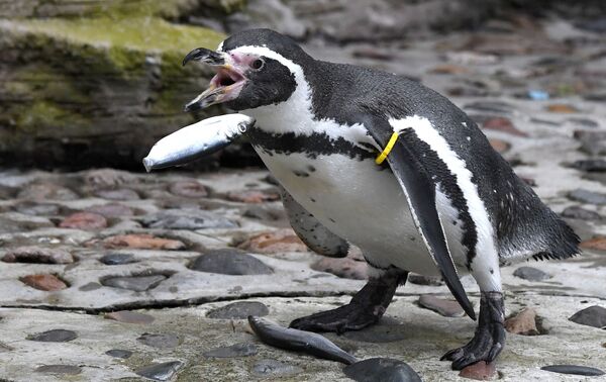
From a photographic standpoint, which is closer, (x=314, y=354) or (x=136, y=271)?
(x=314, y=354)

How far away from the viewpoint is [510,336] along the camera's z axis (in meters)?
7.56

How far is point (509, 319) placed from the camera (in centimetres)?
780

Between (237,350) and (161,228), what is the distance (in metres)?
2.81

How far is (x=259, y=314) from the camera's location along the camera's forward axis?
7867 mm

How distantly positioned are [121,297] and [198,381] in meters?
1.50

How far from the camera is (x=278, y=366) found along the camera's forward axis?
6805 millimetres

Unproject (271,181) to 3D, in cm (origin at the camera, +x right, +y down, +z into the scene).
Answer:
(-16, -5, 1177)

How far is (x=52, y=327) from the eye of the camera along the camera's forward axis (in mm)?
7332

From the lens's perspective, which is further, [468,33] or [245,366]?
[468,33]

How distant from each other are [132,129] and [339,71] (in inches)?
179

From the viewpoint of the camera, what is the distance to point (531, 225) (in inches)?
302

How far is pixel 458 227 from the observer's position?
22.5ft

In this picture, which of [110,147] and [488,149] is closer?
[488,149]

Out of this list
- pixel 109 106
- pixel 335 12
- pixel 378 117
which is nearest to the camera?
pixel 378 117

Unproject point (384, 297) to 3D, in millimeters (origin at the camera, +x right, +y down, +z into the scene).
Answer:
(261, 343, 7719)

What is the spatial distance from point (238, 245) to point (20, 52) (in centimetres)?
225

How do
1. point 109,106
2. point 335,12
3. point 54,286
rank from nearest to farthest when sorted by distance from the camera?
point 54,286 → point 109,106 → point 335,12

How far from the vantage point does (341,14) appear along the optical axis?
17875mm

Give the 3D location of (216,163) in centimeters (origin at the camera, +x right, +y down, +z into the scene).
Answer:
(-44, -14, 1212)

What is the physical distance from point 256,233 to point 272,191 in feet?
5.03

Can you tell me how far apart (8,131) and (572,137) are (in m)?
3.48

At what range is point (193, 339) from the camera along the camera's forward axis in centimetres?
726
